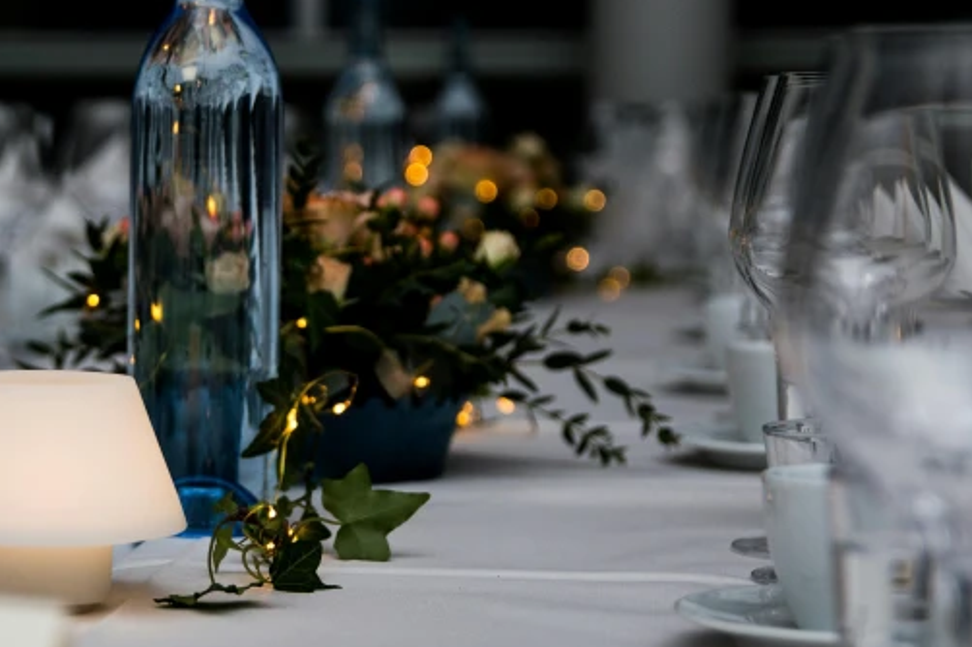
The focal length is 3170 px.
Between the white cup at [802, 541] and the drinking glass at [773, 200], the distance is 1.2 ft.
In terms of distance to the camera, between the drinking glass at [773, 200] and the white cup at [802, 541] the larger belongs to the drinking glass.
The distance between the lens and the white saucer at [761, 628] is 4.3 ft.
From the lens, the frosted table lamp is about 4.5 ft away.
